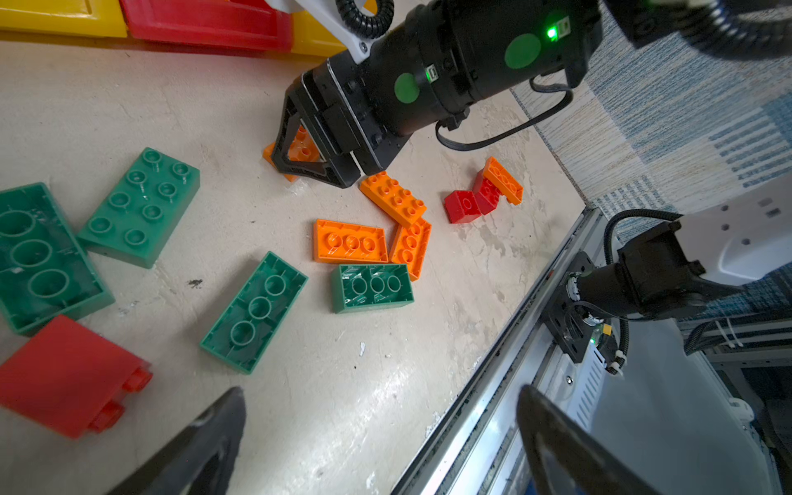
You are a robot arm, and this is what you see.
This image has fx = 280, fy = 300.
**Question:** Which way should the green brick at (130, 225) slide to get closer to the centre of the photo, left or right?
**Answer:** right

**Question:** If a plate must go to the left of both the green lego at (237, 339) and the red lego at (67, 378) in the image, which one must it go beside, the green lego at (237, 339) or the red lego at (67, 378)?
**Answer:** the red lego

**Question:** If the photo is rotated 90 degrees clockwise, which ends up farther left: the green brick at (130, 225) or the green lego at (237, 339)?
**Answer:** the green lego

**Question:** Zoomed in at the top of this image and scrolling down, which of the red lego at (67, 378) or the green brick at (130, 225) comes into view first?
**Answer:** the green brick

